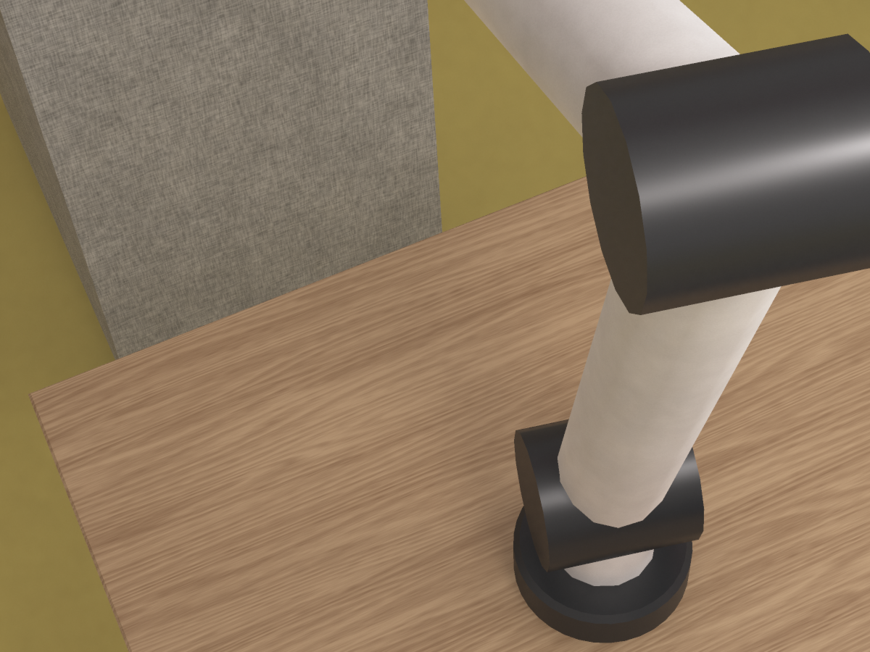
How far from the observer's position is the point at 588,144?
64.3 cm

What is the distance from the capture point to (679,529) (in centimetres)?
100.1

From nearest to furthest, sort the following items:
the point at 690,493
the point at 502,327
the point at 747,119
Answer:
the point at 747,119, the point at 690,493, the point at 502,327

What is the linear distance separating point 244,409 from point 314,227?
871 mm

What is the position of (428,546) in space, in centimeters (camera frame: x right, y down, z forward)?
(-0.4, 14.4, 112.4)

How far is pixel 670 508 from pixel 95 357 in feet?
4.414

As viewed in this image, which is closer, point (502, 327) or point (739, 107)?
point (739, 107)

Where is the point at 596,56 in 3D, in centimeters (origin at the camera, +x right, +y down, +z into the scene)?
(6.2, -10.4, 66.2)

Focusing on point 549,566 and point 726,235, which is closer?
point 726,235

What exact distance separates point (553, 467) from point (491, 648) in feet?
0.513

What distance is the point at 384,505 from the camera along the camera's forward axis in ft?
3.750

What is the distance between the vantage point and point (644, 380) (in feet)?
2.468

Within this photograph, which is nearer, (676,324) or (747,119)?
(747,119)

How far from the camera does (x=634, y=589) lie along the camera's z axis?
3.480 feet

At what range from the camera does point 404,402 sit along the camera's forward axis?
1.190m

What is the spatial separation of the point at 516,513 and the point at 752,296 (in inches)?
19.87

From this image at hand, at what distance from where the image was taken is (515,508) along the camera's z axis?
113.7 centimetres

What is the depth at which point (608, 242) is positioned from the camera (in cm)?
64.2

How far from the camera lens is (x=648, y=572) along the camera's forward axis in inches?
42.00

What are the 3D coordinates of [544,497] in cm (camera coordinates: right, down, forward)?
(6.3, 9.8, 98.1)

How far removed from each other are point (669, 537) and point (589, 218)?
0.342 meters

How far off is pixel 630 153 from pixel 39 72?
47.54 inches

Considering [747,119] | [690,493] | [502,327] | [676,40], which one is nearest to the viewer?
[747,119]
